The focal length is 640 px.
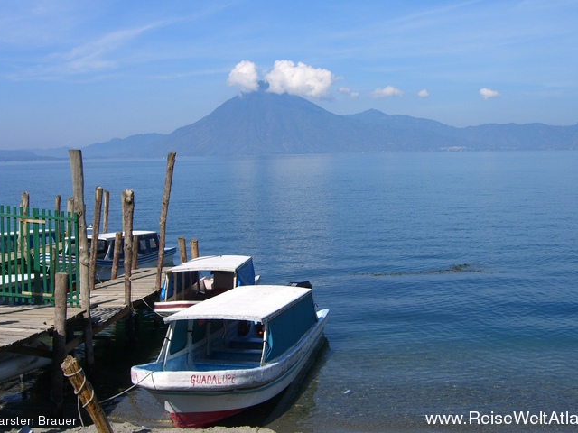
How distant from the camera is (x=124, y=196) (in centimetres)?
1936

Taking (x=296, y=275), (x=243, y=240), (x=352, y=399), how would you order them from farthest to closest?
(x=243, y=240), (x=296, y=275), (x=352, y=399)

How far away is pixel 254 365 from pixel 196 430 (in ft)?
7.45

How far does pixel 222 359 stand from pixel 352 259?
70.0ft

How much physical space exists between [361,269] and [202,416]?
20.8m

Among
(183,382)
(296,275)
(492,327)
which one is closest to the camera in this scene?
(183,382)

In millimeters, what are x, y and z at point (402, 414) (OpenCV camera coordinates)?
(2731, 4776, 15341)

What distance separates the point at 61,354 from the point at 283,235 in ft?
104

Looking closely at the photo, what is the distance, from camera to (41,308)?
16.6 metres

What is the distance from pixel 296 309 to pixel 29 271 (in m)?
7.05

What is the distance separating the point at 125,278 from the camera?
61.9 ft

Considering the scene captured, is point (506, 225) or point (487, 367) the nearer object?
point (487, 367)

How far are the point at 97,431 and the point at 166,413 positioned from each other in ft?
11.6

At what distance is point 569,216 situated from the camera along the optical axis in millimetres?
51464

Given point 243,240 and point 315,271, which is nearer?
point 315,271

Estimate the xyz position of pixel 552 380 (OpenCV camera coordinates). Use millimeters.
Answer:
(7186, 4475, 17331)

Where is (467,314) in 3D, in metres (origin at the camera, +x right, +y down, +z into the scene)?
(6.80, 3.74, 24.26)

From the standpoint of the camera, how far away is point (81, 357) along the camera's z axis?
19.0m

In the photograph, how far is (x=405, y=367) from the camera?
18521 millimetres

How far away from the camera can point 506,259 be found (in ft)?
115

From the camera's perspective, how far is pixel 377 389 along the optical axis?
16.9m

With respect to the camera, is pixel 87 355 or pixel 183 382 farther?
pixel 87 355

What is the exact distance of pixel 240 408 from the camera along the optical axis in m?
14.5
